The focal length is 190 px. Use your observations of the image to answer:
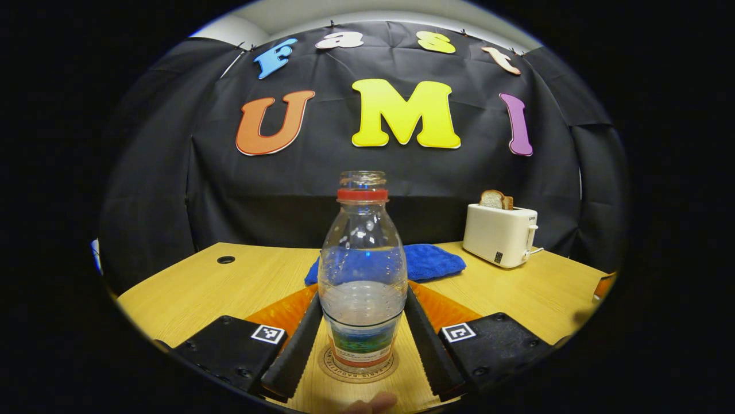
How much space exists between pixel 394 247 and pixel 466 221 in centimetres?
46.0

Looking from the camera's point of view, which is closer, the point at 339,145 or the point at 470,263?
the point at 470,263

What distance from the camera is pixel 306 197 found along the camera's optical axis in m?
0.490

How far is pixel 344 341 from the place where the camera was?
0.318 ft

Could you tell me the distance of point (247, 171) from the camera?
0.477 meters

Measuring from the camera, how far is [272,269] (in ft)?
1.172

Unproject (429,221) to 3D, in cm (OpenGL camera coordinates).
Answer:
(18.6, -4.0, -51.8)

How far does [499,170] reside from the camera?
47.7cm

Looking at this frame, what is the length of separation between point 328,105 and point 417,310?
23.90 inches

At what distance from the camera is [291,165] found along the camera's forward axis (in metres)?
0.484

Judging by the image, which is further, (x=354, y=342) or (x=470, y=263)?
(x=470, y=263)

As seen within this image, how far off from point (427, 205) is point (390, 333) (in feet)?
1.465

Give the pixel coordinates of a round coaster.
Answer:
(358, 376)

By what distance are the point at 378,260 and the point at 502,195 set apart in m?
0.454

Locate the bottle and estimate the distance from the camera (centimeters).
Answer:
[362, 270], 9.6 centimeters

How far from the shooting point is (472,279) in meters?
0.306

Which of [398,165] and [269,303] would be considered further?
[398,165]

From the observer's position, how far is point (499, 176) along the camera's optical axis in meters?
0.482

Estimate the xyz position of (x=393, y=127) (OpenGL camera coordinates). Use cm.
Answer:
(7.9, 27.3, -48.3)
